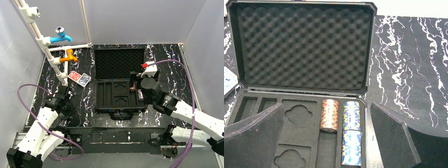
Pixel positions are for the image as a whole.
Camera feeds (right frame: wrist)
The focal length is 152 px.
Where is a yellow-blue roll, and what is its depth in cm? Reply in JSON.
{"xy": [351, 116], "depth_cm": 34.0}
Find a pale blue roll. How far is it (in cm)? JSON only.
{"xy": [351, 147], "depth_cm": 30.8}
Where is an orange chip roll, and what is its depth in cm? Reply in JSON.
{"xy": [330, 116], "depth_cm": 34.1}
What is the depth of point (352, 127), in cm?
32.6
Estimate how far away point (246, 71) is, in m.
0.401
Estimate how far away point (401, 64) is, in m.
0.483
